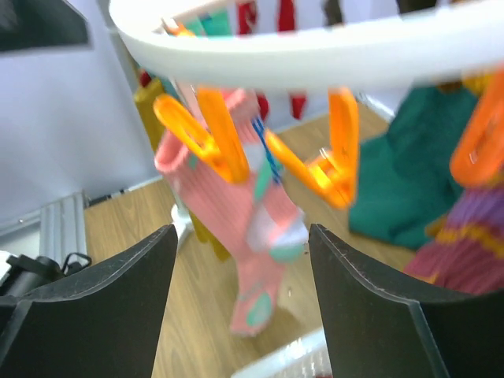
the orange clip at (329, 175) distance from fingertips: 0.049 m
